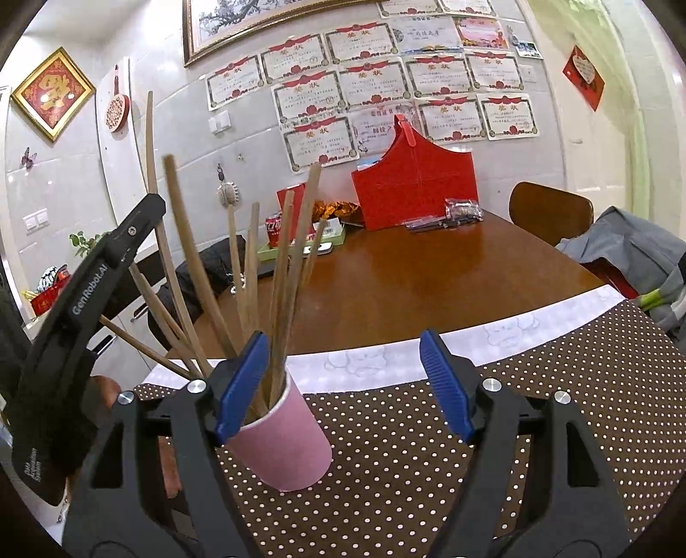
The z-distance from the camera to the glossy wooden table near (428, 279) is 47 centimetres.
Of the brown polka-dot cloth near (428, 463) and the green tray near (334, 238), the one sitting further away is the green tray.
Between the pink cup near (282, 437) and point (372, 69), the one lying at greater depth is point (372, 69).
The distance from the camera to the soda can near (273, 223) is 91 centimetres.
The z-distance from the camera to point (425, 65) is 78 centimetres.
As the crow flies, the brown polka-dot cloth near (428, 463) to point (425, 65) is 115 centimetres.
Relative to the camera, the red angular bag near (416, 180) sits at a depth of 78 centimetres.
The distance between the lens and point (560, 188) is 88 centimetres.
